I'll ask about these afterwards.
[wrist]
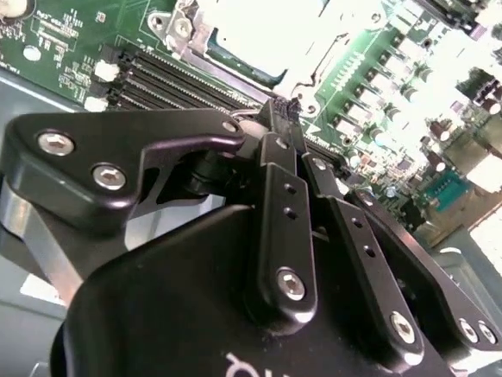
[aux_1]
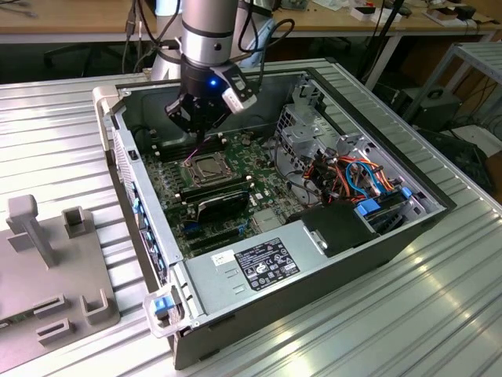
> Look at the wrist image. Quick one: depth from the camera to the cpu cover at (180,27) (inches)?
6.6
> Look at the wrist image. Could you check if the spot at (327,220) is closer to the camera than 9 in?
Yes
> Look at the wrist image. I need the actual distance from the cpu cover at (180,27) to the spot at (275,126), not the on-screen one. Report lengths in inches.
2.8
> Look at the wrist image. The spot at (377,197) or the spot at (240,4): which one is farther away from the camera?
spot at (377,197)
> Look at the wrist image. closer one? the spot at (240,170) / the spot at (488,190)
spot at (240,170)
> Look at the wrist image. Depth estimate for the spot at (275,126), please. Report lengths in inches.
5.8
